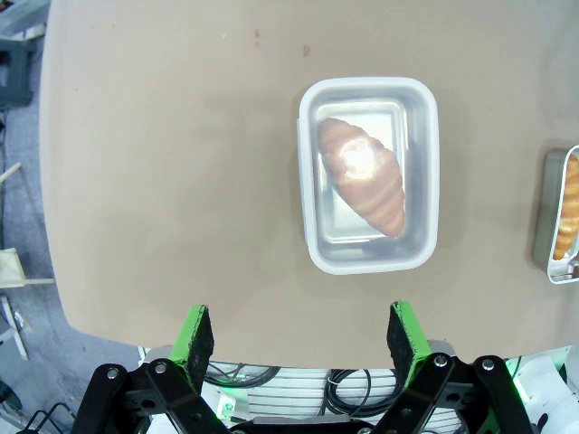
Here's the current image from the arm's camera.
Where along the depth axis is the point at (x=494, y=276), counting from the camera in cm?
38.5cm
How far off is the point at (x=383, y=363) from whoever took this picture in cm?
42.9cm
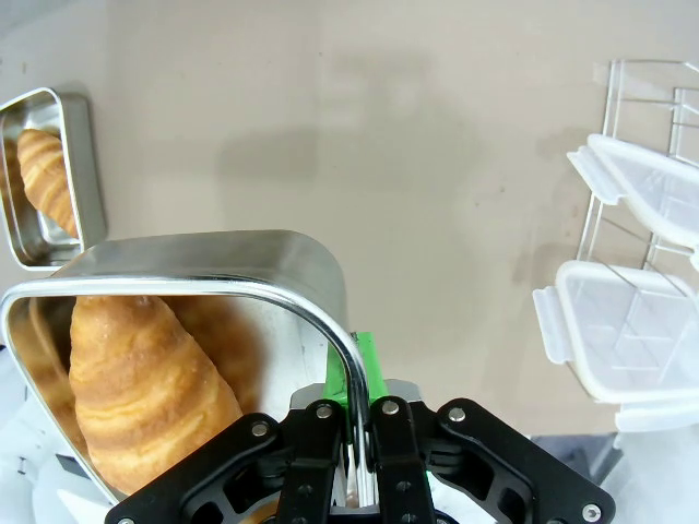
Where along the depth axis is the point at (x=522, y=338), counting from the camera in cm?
38.9cm
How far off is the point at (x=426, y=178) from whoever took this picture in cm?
33.2cm
